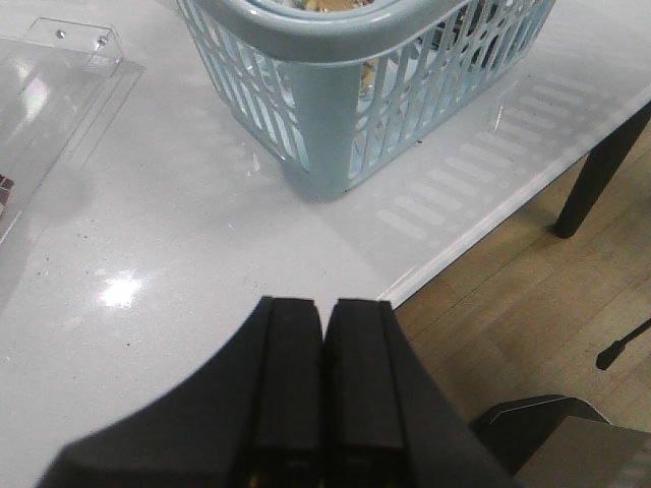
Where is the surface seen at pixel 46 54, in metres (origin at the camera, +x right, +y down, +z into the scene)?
(-0.275, -0.164, 0.493)

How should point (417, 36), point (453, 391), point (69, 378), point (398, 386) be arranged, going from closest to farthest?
point (398, 386), point (417, 36), point (69, 378), point (453, 391)

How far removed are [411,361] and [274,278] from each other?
277 mm

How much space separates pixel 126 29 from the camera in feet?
1.665

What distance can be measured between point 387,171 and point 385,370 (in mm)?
329

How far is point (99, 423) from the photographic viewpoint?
0.315m

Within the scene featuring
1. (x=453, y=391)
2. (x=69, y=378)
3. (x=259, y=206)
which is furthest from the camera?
(x=453, y=391)

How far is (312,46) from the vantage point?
22.4 cm

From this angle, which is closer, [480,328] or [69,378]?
[69,378]

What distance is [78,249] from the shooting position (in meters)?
0.380

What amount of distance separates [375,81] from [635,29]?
33.8 centimetres

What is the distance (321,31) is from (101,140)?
0.289 meters

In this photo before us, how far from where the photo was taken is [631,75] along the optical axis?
0.449m

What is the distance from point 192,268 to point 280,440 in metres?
0.311

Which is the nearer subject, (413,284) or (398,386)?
(398,386)

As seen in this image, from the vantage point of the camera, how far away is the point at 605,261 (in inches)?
47.75

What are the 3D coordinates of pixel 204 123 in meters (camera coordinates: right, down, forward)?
(-0.107, -0.086, 0.439)

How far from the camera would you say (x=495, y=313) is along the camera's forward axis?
1.159m

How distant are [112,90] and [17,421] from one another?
0.944ft

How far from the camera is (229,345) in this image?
0.092 m

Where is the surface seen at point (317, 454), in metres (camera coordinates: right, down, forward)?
(-0.001, 0.033, 0.070)

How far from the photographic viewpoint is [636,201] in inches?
50.86
